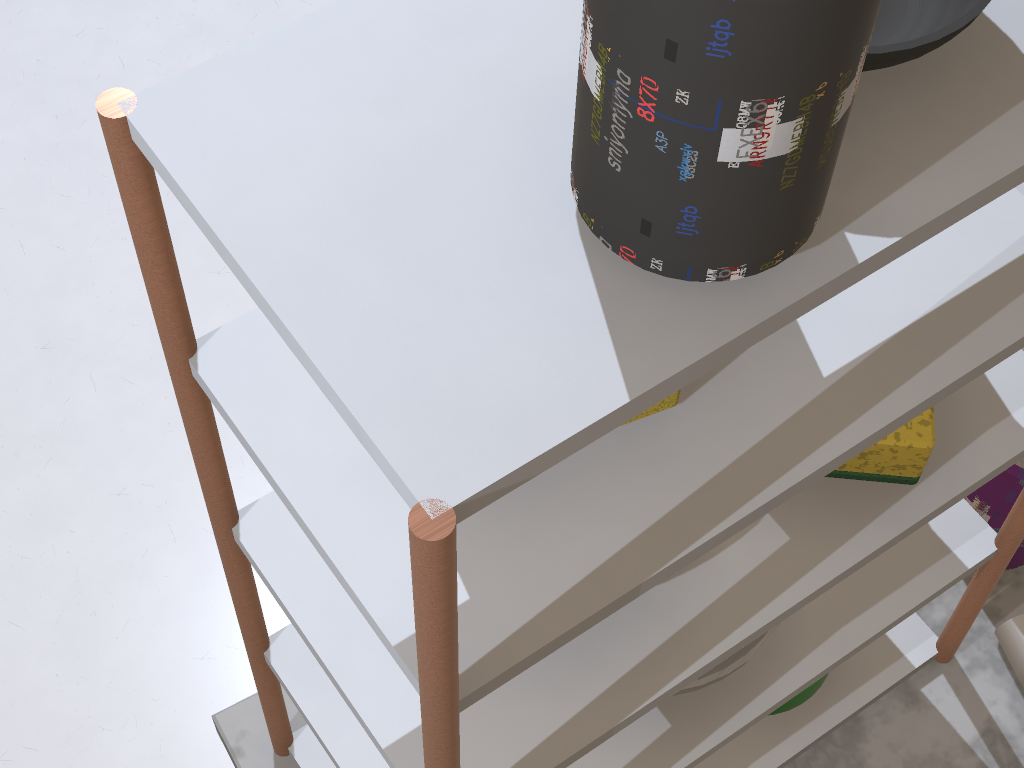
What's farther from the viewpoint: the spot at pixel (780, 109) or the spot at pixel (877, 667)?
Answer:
the spot at pixel (877, 667)
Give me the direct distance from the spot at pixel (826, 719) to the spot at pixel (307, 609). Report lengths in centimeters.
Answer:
40.0 centimetres
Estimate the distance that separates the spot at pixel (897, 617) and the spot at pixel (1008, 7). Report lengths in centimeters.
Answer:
41.7 centimetres
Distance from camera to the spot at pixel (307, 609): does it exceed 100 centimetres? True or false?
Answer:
false
